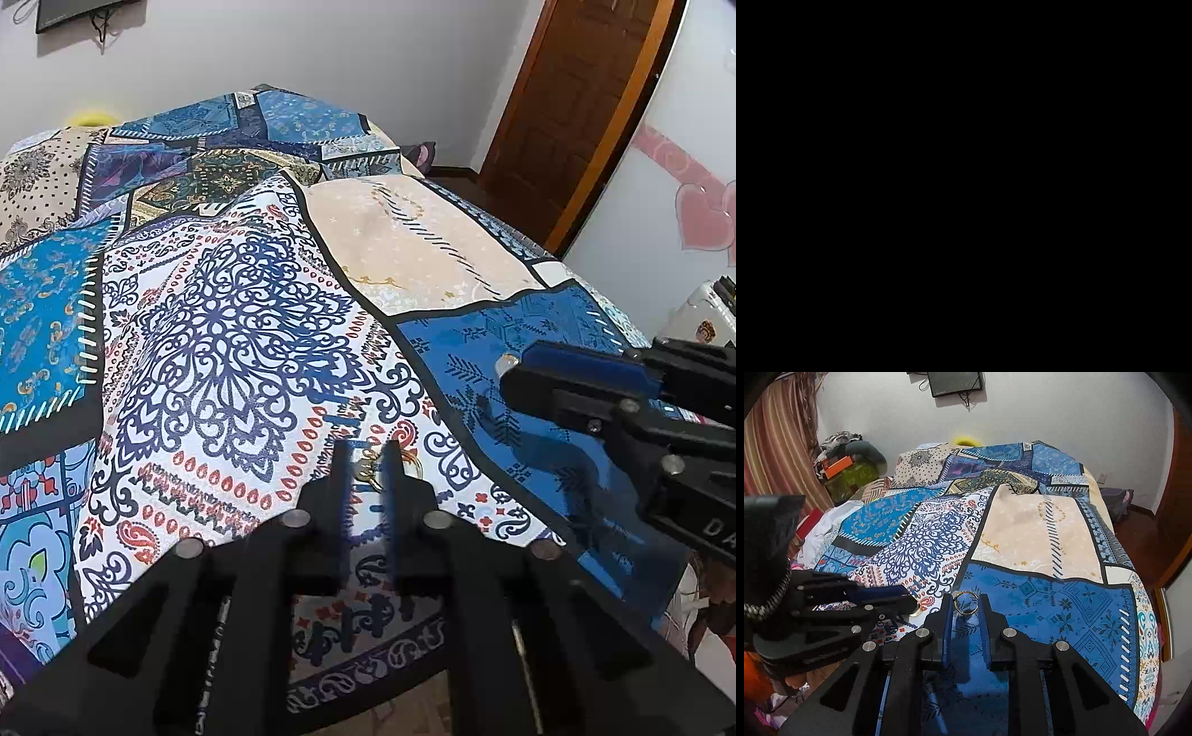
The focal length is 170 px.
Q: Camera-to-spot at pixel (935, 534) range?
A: From the look of it, the spot at pixel (935, 534) is 0.222 meters from the camera.
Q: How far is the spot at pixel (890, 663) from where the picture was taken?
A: The spot at pixel (890, 663) is at a depth of 0.063 meters.
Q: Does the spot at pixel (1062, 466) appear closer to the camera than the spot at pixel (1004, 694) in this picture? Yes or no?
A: no
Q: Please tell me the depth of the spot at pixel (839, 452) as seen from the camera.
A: The image puts the spot at pixel (839, 452) at a depth of 1.079 meters.
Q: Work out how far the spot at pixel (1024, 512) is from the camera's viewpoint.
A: Looking through the camera, the spot at pixel (1024, 512) is about 0.259 meters away.
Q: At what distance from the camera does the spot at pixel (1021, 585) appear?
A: The spot at pixel (1021, 585) has a depth from the camera of 0.165 meters.
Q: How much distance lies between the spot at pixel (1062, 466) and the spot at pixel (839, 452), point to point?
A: The Euclidean distance from the spot at pixel (1062, 466) to the spot at pixel (839, 452) measures 1.751 meters.
